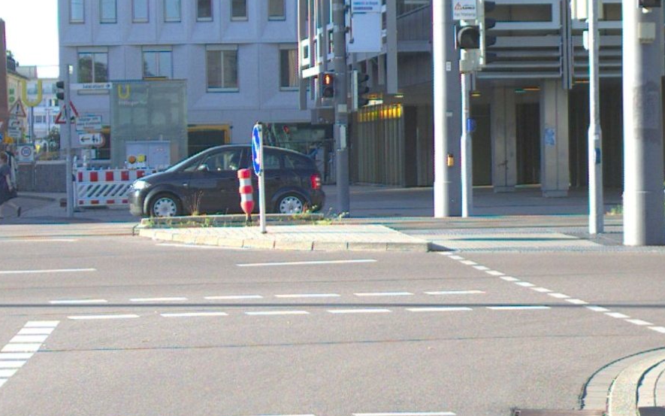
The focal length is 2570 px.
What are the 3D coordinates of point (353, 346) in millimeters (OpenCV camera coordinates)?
(147, 963, 18106)

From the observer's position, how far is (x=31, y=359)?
675 inches

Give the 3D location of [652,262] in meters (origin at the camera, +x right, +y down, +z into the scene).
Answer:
(3.28, 0.56, 26.45)

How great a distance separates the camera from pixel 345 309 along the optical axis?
69.7 feet

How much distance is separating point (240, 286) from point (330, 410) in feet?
33.9

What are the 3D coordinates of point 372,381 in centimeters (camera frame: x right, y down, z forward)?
(24, 102, 1534)

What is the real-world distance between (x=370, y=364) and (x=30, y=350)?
8.93 ft

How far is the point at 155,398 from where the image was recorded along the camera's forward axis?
47.5ft

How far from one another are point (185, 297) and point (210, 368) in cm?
661

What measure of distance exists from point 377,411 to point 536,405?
3.25 ft

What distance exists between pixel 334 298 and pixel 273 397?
8217 millimetres

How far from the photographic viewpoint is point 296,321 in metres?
20.2

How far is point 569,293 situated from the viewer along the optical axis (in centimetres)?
2311

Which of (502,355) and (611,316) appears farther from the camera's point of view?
(611,316)

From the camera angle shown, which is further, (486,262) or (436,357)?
(486,262)

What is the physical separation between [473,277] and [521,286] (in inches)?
42.1

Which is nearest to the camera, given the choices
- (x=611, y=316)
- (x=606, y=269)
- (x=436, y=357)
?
(x=436, y=357)

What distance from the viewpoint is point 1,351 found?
17837 mm

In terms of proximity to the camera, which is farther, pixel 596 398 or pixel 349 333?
pixel 349 333

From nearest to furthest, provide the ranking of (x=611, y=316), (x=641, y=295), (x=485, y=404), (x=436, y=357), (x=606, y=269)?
1. (x=485, y=404)
2. (x=436, y=357)
3. (x=611, y=316)
4. (x=641, y=295)
5. (x=606, y=269)

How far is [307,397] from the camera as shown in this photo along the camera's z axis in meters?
14.5

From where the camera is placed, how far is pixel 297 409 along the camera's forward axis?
13888 millimetres

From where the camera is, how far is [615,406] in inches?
555
